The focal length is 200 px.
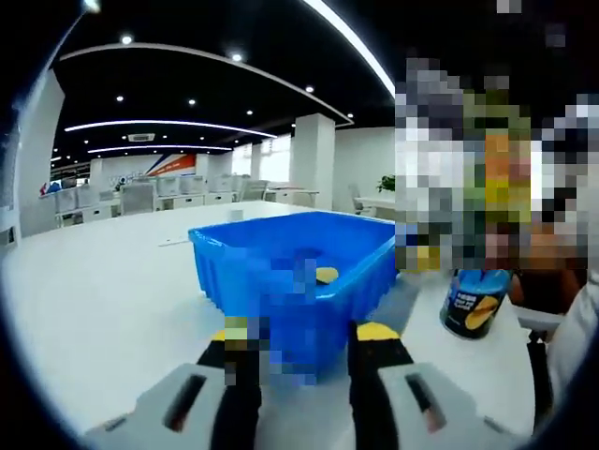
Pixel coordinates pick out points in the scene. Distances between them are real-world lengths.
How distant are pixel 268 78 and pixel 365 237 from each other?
3822mm

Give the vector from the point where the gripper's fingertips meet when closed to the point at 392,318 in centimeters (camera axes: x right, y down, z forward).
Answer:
(9.0, 3.9, 4.4)

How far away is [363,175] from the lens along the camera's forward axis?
4.79m

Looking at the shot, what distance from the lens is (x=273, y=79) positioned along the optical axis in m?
2.61

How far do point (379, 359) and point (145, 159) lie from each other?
8.17 meters

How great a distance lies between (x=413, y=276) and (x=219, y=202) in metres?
2.50

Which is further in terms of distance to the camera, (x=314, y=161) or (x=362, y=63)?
(x=314, y=161)

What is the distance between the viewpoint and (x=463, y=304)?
122mm

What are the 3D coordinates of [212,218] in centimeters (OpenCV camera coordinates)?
(-31.1, -3.3, 61.5)

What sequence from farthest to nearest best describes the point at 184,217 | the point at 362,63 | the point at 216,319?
the point at 362,63, the point at 184,217, the point at 216,319

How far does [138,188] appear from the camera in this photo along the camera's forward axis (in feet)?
4.94

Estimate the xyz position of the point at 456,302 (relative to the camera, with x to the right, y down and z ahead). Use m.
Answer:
(0.137, 0.067, 0.130)

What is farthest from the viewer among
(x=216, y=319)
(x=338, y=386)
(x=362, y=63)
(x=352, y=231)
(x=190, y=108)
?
(x=190, y=108)

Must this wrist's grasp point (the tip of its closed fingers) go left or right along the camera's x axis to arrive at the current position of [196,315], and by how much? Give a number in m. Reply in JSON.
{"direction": "left", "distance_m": 0.102}

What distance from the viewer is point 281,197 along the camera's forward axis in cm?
315.8

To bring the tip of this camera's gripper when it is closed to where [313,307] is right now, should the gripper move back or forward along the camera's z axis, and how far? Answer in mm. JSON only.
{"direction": "back", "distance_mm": 46}

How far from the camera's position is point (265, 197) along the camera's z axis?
9.916ft

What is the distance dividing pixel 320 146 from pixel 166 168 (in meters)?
5.43

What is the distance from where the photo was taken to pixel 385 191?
2781 mm

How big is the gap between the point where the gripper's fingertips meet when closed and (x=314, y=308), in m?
0.05

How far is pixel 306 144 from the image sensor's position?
14.477 feet

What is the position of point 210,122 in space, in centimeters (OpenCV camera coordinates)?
(-257.8, -288.4, 434.0)

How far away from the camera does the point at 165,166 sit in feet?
17.93

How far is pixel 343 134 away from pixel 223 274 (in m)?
5.70

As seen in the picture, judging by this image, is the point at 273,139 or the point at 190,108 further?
the point at 273,139

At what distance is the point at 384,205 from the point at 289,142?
13.271 ft
